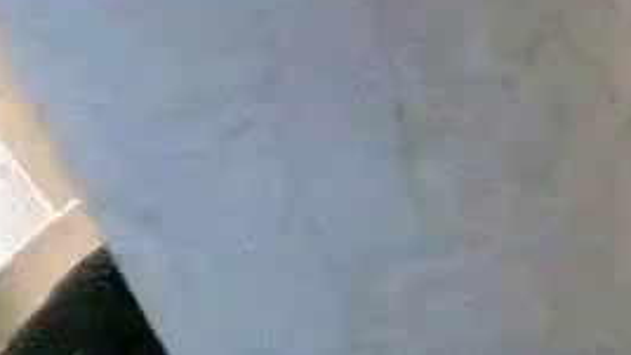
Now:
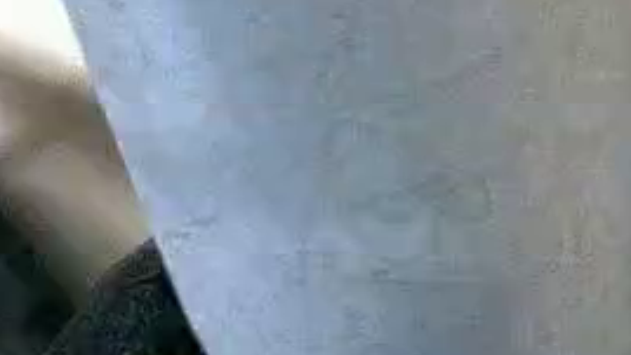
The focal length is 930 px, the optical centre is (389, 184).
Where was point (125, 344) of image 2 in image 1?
on the gripper
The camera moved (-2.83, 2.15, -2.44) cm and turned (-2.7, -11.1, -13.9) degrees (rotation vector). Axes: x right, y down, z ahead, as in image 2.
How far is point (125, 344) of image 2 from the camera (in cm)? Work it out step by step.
In image 1: it moves with the camera, so can't triangulate
Estimated depth: about 7.6 cm
